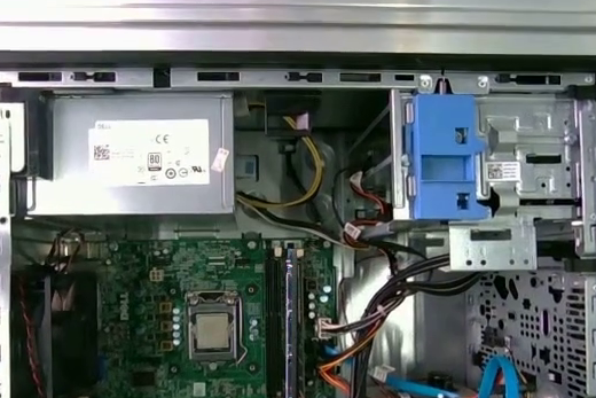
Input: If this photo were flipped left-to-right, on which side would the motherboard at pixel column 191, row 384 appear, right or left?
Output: right
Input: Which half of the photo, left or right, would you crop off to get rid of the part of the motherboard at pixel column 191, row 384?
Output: left
